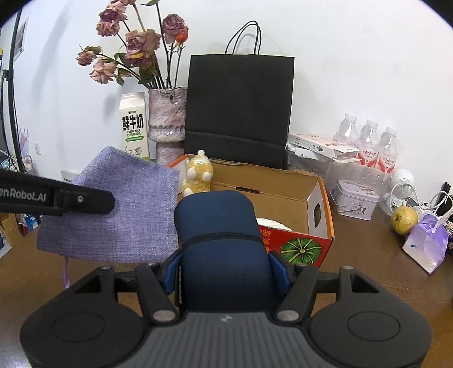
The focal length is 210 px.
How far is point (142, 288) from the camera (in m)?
0.07
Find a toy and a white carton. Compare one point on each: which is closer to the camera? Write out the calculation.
Toy: pixel (200, 170), depth ≈ 39.6 cm
White carton: pixel (132, 111), depth ≈ 47.8 cm
Comparison: 39.6 < 47.8
Closer to the camera: toy
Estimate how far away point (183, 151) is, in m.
0.57
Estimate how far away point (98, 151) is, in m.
0.80
